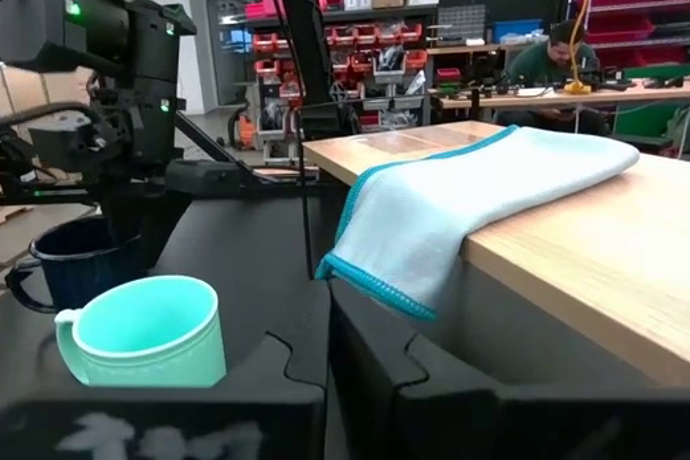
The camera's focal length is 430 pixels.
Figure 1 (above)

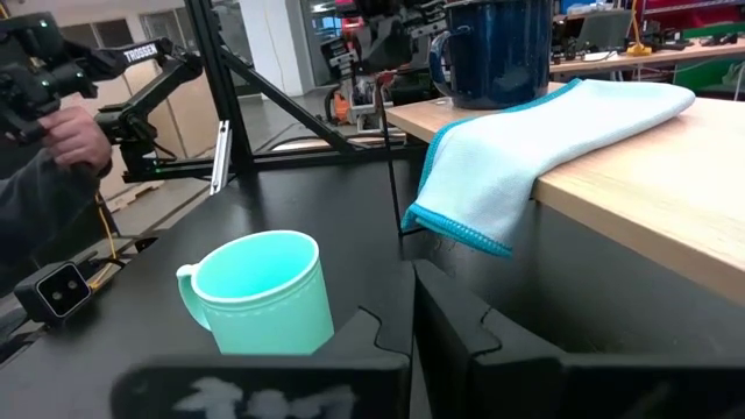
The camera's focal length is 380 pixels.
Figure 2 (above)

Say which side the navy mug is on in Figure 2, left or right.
Right
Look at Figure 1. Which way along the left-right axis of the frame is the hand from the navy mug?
Right
